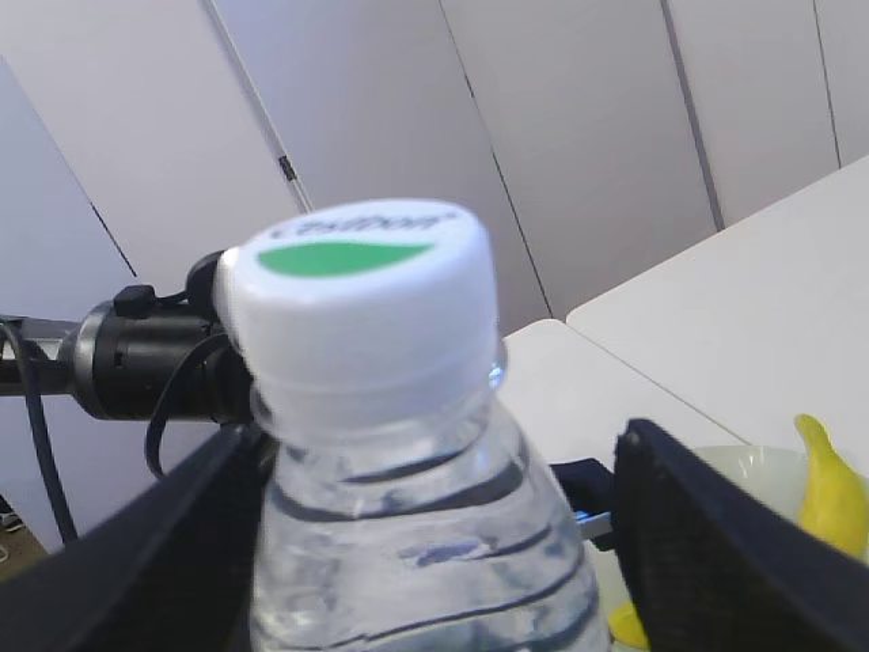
What is the depth value of the banana at (x=834, y=515)? Measure in inches. -> 16.9
Measure the sideways offset of the banana at (x=834, y=515) from the jaws. Measure in inches. Count right as positive. -> 10.3
